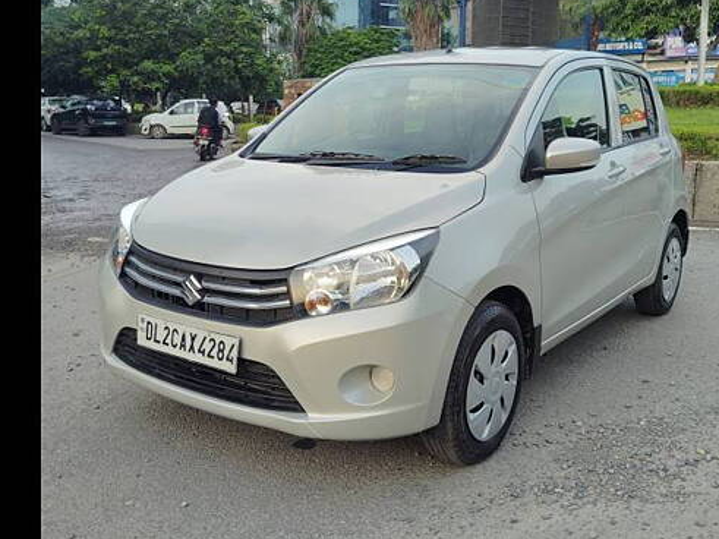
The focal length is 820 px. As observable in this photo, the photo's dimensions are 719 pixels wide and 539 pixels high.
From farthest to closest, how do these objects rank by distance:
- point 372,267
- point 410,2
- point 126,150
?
point 410,2 → point 126,150 → point 372,267

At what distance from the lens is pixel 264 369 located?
118 inches

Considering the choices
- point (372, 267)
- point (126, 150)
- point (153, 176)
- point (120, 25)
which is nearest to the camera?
point (372, 267)

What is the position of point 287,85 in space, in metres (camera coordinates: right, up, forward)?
(-2.34, 5.99, 26.61)

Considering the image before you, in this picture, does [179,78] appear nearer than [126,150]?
No

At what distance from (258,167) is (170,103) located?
43700mm

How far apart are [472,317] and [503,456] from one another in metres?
0.70

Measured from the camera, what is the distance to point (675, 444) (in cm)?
357

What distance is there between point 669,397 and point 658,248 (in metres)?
1.27

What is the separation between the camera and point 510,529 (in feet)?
9.53

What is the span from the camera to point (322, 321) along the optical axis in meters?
2.89

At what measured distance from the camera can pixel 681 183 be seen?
17.8ft

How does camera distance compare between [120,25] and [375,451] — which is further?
[120,25]

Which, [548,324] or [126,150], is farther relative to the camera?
[126,150]

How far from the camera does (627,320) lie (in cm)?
541

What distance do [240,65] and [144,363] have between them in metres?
34.5

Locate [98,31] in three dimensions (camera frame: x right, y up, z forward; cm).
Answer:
(-1121, 1024, 3534)

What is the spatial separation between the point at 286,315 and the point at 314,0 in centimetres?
4930

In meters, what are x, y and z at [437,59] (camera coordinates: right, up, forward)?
(0.42, 1.15, 4.43)

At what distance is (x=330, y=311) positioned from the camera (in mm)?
2907

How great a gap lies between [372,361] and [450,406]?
16.8 inches

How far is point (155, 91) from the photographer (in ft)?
122

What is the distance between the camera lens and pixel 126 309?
3.36 m
